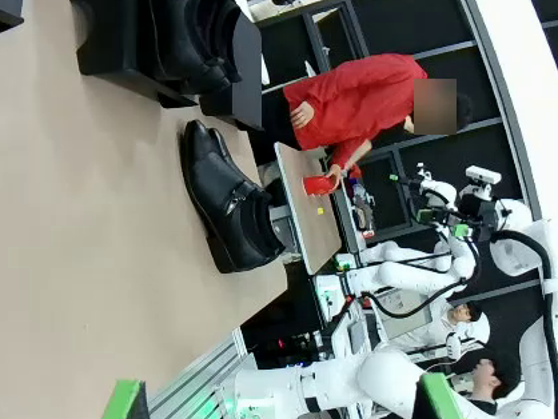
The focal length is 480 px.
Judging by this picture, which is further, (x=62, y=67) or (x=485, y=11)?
(x=485, y=11)

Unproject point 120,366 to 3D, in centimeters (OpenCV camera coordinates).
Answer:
(-17.0, 16.5, 48.0)

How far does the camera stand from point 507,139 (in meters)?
4.047

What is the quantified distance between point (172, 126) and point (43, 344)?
0.481m

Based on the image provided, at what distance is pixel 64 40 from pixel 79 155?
0.502 feet

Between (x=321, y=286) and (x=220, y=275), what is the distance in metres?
1.366

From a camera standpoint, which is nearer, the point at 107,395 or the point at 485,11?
the point at 107,395

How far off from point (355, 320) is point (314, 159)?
3.208 feet

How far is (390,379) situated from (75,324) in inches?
25.88

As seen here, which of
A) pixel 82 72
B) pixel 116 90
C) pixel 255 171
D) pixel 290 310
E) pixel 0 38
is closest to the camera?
pixel 0 38

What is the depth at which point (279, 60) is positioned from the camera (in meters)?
4.575

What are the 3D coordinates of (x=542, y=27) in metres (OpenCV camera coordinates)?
(2.397, -1.728, 3.796)

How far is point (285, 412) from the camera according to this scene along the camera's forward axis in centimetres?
97.9

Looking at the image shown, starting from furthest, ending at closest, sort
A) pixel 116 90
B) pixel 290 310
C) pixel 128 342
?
pixel 290 310 > pixel 116 90 > pixel 128 342

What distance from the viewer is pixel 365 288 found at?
84.96 inches

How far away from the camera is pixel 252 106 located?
1.056m

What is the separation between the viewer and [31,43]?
466 millimetres

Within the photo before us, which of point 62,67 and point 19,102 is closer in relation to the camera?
point 19,102

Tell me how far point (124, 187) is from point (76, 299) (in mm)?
186

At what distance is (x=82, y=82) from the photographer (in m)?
0.554

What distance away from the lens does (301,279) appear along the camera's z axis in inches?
80.65

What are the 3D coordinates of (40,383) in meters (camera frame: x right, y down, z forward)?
(-0.206, 0.145, 0.362)

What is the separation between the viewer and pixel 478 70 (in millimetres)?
4083
